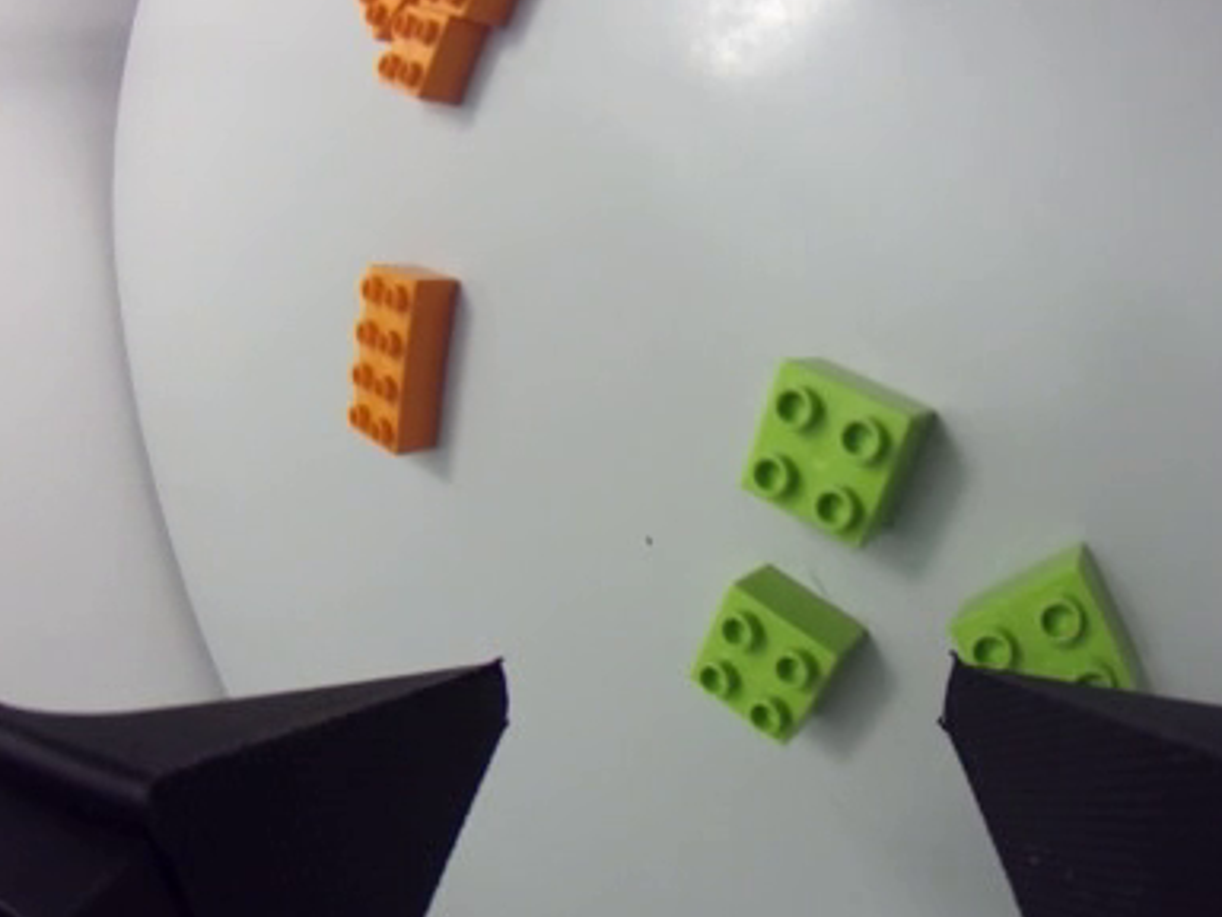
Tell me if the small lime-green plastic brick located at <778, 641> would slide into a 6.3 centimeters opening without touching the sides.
Yes.
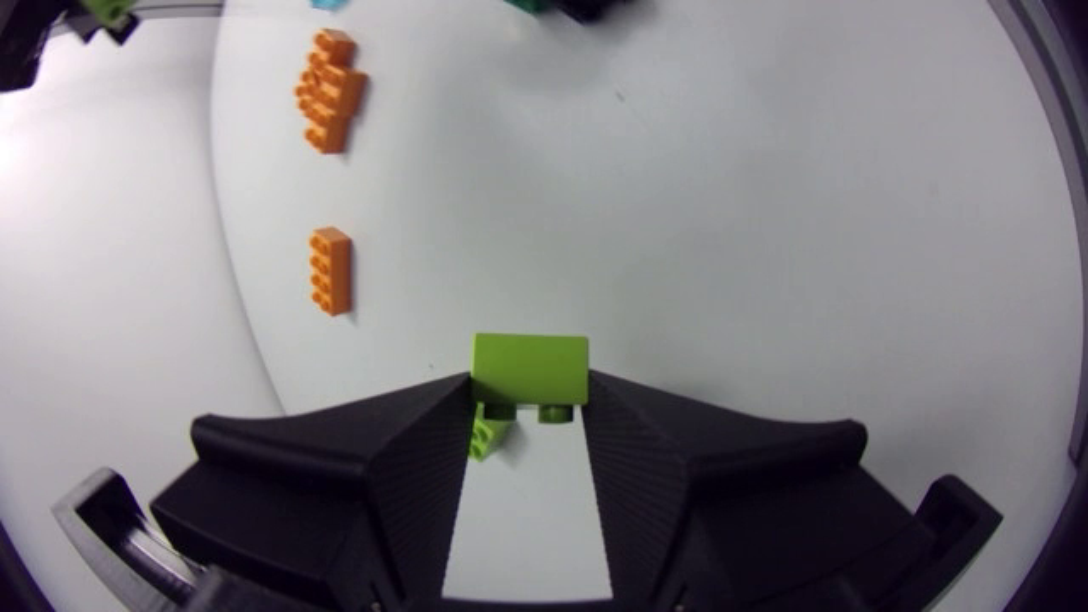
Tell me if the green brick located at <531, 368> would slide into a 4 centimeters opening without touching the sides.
Yes.
